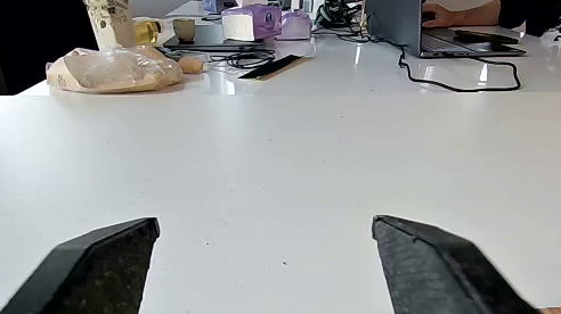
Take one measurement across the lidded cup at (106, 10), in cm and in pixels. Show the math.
Actual size ~ 7.3 cm
Endpoints: (88, 13), (129, 8)
Size in the image = sqrt((129 - 88)**2 + (13 - 8)**2) = 41 px
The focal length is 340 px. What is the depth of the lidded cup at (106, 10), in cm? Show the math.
Depth = focal length * actual size / size in the image = 340 * 7.3 / 41 = 60.5 cm
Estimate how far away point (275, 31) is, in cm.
80.9
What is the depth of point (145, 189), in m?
0.303
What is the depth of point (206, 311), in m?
0.197
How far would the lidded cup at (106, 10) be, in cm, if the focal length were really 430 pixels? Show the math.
Depth = focal length * actual size / size in the image = 430 * 7.3 / 41 = 76.6 cm
